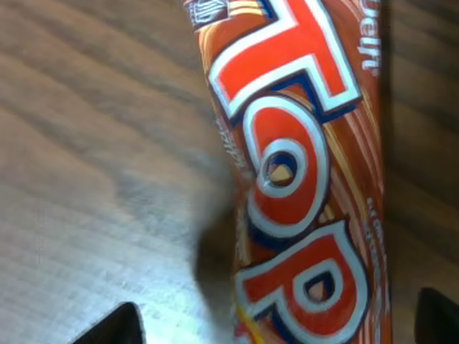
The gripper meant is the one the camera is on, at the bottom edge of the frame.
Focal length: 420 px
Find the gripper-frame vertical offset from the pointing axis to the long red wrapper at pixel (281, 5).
You'd move 6.8 centimetres up.
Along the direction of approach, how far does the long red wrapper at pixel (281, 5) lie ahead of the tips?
2.8 centimetres along the approach axis.
